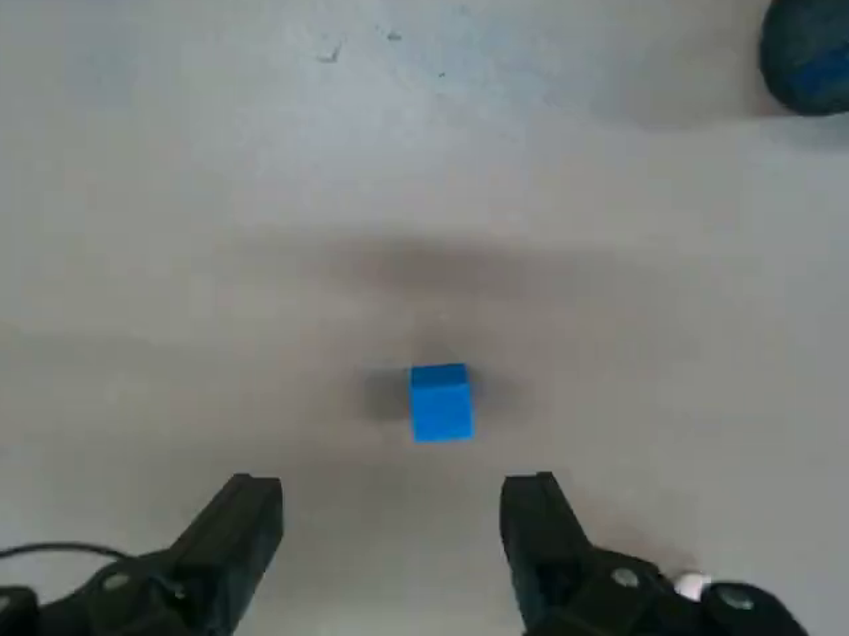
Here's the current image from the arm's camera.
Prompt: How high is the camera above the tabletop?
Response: 30.6 cm.

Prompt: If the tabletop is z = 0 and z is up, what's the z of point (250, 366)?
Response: 0.0 cm.

